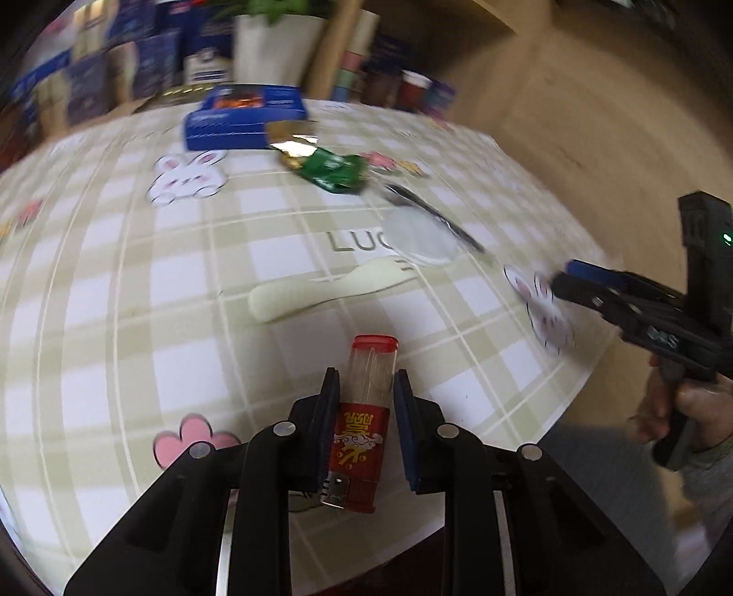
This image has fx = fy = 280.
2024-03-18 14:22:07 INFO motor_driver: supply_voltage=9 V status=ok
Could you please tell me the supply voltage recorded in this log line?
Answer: 9 V
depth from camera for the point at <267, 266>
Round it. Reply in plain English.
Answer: The depth is 6 in.
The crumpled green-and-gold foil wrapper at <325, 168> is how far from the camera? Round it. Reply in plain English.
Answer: About 8 in.
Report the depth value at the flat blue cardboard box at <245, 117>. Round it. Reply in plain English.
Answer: 8 in or so.
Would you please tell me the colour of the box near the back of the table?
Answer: The box is mostly blue.
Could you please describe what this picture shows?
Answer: A black gripper is positioned around a lighter on a table with a checked cloth, where a small fork, a wrapper and a box also lie, while a hand holds another black device at the right.
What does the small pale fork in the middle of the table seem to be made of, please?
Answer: It seems to be made of plastic.
